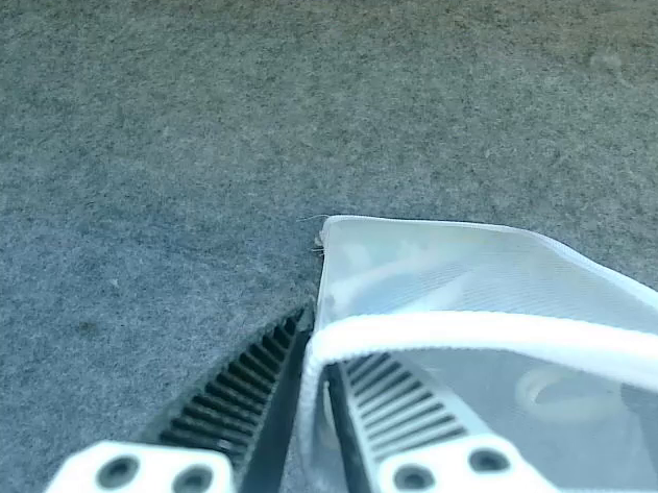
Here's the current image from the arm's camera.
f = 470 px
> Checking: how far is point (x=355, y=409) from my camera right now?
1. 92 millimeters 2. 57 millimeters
1
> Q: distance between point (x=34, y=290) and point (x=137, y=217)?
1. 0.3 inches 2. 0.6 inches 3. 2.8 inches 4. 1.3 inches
3
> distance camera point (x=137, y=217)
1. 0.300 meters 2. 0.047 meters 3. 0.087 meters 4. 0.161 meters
1
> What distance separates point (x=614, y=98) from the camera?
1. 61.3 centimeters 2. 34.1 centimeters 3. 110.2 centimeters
2
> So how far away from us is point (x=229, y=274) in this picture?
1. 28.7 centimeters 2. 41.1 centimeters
1
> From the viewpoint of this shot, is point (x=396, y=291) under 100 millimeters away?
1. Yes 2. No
2
